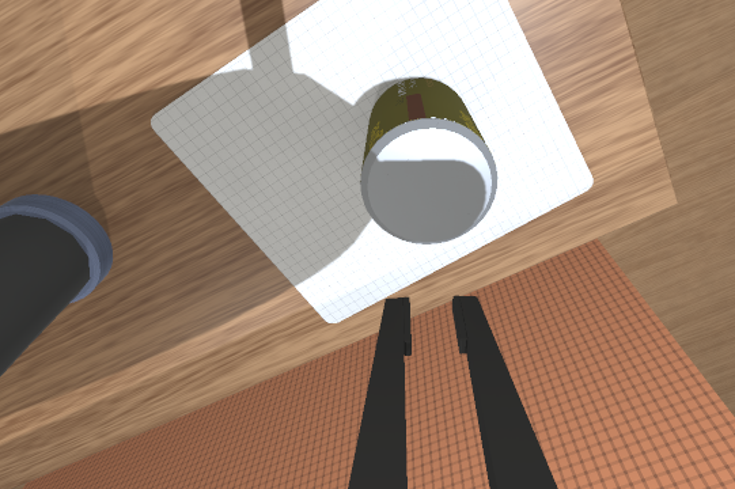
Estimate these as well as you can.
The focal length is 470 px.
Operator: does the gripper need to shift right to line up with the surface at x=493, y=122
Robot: Yes
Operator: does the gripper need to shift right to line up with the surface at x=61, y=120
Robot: No
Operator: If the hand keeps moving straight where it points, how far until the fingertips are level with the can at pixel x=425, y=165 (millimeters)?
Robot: Projected onto the approach axis, the distance from the fingertips to the can at pixel x=425, y=165 comes to 112 mm.
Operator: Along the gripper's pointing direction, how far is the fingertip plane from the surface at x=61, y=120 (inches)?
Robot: To be level with the surface at x=61, y=120, the gripper must still advance 9 in.
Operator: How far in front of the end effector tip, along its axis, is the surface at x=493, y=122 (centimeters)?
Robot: The along-axis distance from the fingertips to the surface at x=493, y=122 works out to 22 cm.
